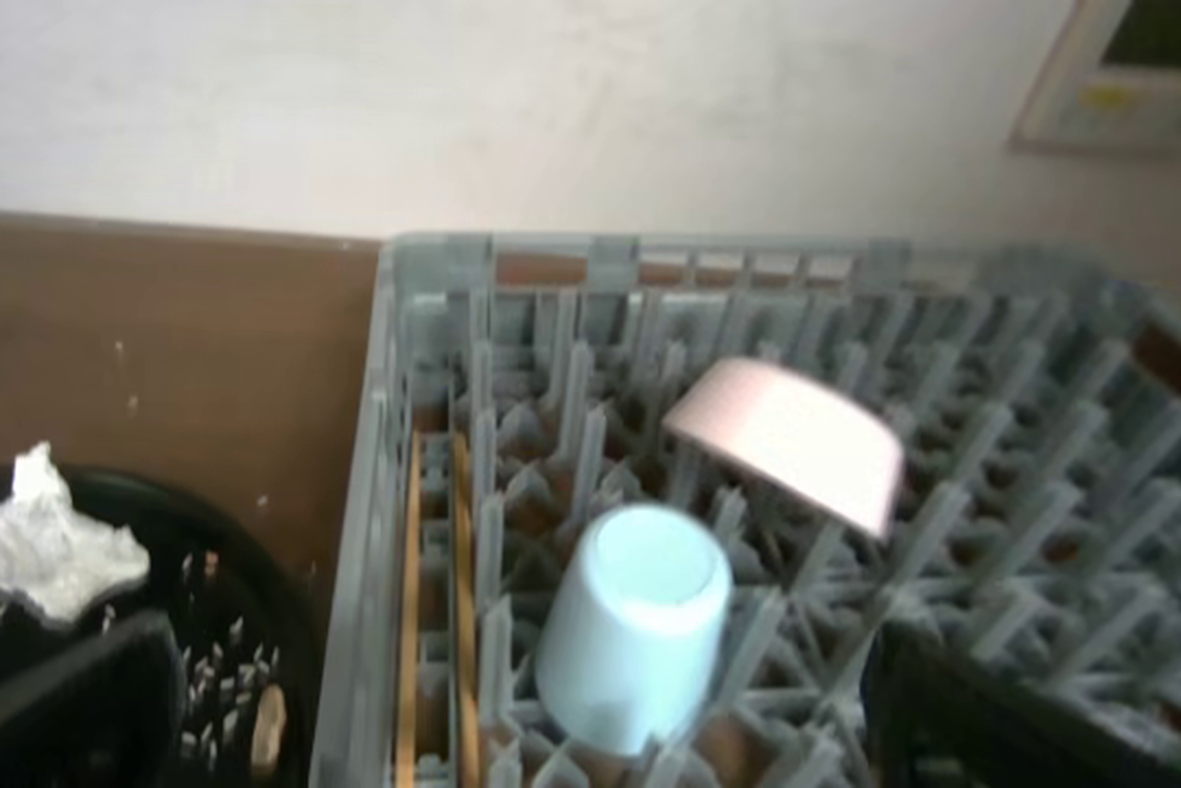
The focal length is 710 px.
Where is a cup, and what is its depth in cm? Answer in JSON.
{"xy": [633, 633], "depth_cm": 25.2}
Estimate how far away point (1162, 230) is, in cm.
61.1
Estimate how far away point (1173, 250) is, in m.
0.623
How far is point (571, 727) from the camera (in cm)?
29.7
